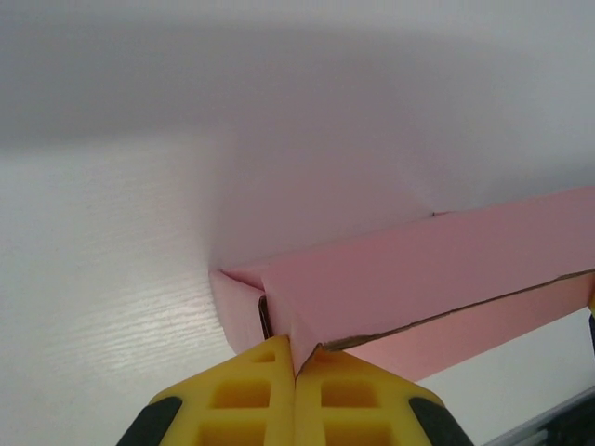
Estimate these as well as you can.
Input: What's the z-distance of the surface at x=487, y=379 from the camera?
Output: Approx. 30.5 cm.
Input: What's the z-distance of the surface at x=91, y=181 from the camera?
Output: Approx. 16.1 cm.
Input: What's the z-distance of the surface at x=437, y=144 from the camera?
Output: Approx. 23.8 cm.
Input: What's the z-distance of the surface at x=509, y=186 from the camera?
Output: Approx. 27.3 cm.
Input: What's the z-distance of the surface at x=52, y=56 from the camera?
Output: Approx. 14.7 cm.
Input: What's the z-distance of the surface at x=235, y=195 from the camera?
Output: Approx. 18.9 cm.
